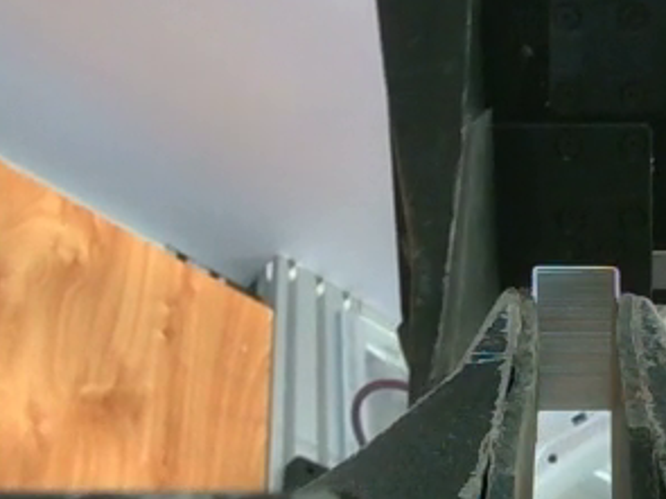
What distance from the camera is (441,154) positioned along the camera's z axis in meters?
0.198

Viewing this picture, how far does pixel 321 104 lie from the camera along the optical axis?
78.1 centimetres

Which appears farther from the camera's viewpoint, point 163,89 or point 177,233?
point 177,233

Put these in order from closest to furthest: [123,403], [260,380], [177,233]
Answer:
[123,403], [260,380], [177,233]

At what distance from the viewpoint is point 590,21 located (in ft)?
0.700

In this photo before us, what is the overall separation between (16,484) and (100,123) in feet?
0.998

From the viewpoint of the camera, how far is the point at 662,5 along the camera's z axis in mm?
208

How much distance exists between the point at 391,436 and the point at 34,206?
660 millimetres

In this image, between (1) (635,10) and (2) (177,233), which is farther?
(2) (177,233)

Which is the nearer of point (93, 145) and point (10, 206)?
point (10, 206)

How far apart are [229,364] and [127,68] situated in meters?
0.226

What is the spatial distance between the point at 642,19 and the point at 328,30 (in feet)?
1.785

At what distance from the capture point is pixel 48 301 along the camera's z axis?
2.200 ft

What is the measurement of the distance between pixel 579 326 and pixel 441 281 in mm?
62

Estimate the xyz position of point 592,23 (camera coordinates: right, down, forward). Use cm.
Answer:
(5.8, -5.1, 21.3)

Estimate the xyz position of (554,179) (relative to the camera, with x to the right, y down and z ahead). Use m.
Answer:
(0.052, -0.016, 0.225)

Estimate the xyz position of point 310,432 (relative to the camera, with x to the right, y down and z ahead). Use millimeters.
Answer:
(-12, 133, 746)

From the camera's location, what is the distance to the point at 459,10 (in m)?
0.204

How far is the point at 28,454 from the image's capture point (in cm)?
58.8

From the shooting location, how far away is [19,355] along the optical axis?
2.068 feet

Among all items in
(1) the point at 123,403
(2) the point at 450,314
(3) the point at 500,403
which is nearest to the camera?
(3) the point at 500,403

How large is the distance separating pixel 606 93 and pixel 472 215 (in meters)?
0.047

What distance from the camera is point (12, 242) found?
2.248ft
